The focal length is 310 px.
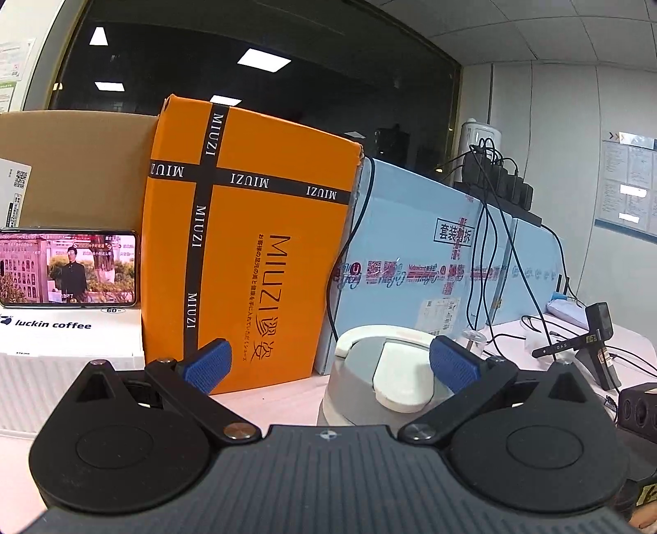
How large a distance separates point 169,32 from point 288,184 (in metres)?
3.725

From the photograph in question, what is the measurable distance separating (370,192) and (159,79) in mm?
3596

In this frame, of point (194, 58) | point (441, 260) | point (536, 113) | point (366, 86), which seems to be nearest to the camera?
point (441, 260)

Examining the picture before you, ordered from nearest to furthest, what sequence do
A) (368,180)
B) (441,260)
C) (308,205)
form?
(308,205), (368,180), (441,260)

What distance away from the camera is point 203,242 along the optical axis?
9.78 inches

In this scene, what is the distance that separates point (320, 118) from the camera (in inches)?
148.90

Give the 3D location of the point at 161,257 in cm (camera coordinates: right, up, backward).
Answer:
(-14.1, 0.9, -23.1)

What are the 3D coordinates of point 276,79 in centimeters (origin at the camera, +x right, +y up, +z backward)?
(-69.3, 245.4, -340.7)

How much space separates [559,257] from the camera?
0.869m

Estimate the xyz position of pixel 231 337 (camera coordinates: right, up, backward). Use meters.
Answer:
(-0.100, -0.069, -0.295)

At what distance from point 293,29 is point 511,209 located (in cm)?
302.1

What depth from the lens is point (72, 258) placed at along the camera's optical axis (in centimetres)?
21.4

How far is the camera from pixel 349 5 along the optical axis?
187.7 cm

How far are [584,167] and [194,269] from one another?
2.633 meters

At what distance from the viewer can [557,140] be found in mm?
1836

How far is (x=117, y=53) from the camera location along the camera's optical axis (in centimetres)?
212.4

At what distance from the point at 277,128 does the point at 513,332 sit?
740 millimetres

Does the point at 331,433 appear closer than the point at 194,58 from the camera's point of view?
Yes

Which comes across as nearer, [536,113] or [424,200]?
[424,200]

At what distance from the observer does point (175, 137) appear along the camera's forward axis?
205 millimetres

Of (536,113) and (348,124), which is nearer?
(536,113)

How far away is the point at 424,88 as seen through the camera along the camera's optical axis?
2.944 metres

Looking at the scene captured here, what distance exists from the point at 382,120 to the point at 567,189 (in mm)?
2375
